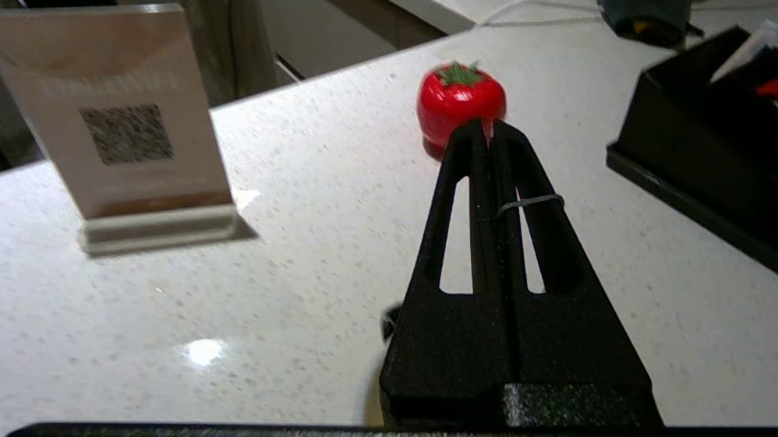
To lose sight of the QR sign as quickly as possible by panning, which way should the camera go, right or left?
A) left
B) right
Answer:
B)
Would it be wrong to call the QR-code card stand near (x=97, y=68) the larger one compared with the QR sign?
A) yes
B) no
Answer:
B)
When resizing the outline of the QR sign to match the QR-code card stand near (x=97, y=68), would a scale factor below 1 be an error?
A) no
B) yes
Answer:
B)
